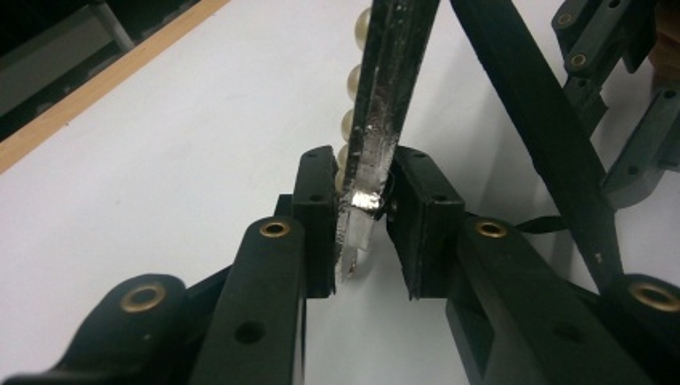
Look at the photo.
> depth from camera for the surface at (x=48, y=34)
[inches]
61.5 in
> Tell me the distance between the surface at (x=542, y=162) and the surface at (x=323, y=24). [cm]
28.5 cm
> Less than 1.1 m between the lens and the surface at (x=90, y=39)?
No
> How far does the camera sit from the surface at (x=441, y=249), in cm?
8.2 cm
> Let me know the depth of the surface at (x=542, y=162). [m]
0.119 m
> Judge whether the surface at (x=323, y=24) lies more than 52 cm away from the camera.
No
